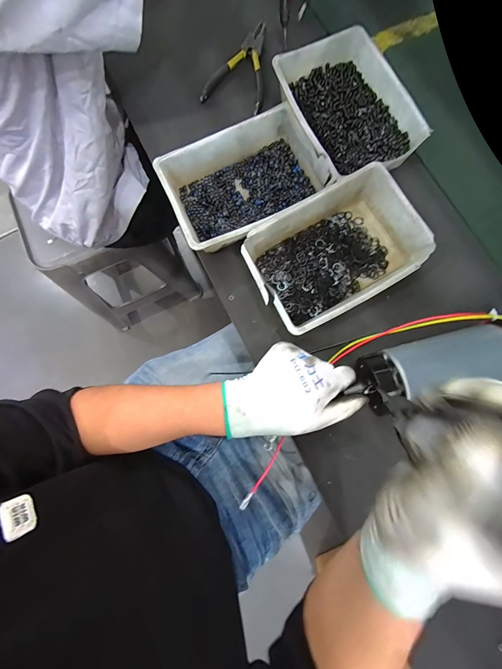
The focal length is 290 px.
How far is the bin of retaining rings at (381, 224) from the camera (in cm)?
36.9
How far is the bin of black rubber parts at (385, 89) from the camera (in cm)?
40.5
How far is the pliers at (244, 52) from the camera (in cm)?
44.9
